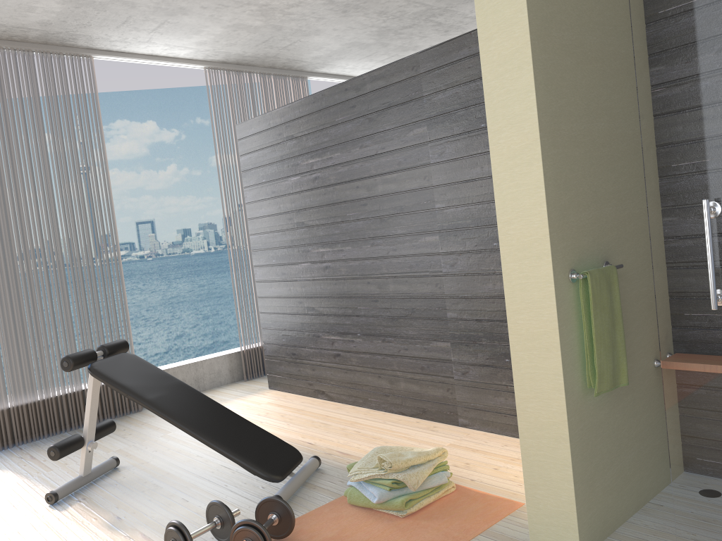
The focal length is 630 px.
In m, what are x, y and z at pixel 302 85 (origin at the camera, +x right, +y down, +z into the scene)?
(-0.56, -1.78, 6.00)

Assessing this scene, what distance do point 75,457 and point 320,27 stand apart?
136 inches

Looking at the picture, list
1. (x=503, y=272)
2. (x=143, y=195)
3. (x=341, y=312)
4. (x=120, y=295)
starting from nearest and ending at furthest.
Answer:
(x=503, y=272) < (x=341, y=312) < (x=120, y=295) < (x=143, y=195)

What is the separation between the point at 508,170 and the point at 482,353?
1.53 m

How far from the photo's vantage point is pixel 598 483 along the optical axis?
2.20m

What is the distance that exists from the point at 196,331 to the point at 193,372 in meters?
29.2

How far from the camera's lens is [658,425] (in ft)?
8.32

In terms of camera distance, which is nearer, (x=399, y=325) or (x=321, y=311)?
(x=399, y=325)

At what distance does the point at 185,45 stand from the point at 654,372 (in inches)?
159

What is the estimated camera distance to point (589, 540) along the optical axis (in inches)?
84.5

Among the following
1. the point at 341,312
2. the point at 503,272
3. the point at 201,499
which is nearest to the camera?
the point at 503,272

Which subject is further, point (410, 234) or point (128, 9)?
point (128, 9)

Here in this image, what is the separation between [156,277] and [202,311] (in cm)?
295

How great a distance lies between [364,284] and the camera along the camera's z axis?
160 inches

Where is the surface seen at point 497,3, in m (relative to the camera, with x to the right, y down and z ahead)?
(0.45, -0.89, 2.07)

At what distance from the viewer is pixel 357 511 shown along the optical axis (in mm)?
2672

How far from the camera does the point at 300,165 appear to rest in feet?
14.5

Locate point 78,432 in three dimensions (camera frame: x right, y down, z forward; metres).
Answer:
(-2.01, 1.15, 4.44)

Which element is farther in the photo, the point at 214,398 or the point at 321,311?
the point at 214,398

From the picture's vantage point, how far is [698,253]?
174 centimetres

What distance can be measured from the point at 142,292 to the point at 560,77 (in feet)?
108

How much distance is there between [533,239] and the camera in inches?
82.2

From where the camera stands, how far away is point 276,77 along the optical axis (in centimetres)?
580
